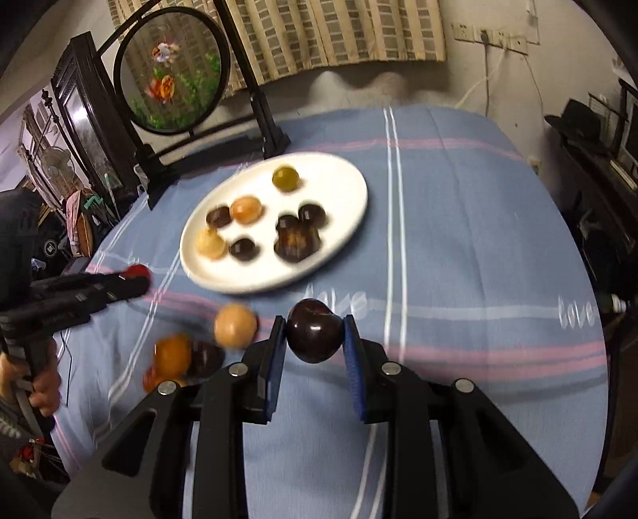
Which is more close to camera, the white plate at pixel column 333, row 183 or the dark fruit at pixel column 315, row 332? The dark fruit
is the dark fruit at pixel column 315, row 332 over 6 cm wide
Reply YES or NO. NO
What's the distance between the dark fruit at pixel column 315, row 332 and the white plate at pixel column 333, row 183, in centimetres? Around 26 cm
